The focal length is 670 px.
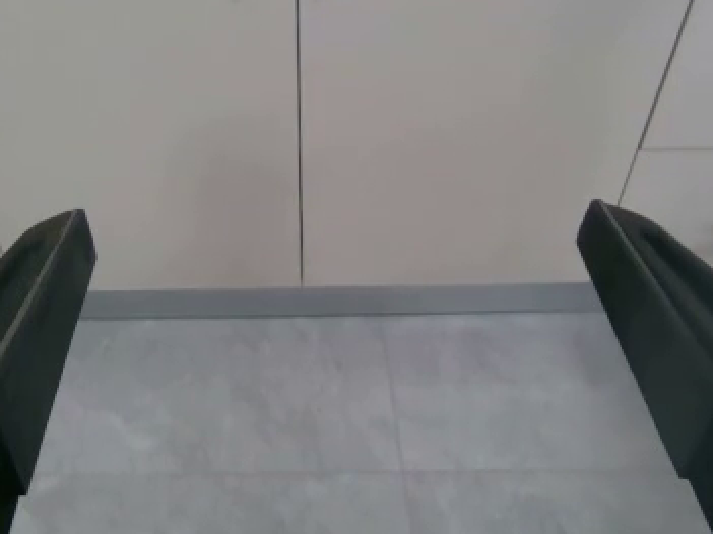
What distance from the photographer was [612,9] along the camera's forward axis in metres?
0.72

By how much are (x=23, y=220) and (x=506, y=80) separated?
626 mm

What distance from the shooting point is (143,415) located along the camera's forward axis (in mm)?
899

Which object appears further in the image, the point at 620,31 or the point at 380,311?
the point at 380,311

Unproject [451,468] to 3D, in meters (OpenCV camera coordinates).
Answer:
(0.120, 0.258, 0.869)

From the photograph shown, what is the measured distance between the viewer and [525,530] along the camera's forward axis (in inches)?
31.96

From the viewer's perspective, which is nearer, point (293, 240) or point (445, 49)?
point (445, 49)

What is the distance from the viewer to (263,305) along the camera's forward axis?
1.04 meters

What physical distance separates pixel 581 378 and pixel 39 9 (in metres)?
0.85

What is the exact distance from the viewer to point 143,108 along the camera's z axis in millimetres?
745

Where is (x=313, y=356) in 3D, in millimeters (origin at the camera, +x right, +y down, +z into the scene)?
(-68, 136, 1009)

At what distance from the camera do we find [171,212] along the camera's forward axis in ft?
2.78

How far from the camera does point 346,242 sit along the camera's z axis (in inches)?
35.92

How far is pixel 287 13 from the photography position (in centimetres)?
68.8

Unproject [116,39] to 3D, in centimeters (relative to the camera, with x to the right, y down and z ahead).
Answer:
(-25.9, -24.5, 68.6)

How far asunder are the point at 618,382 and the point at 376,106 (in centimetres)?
54.3

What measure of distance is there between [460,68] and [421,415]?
0.47 meters

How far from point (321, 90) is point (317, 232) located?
0.695 ft

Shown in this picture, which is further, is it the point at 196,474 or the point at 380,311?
the point at 380,311

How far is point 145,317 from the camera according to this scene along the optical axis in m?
1.04

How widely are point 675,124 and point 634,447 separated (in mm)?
417
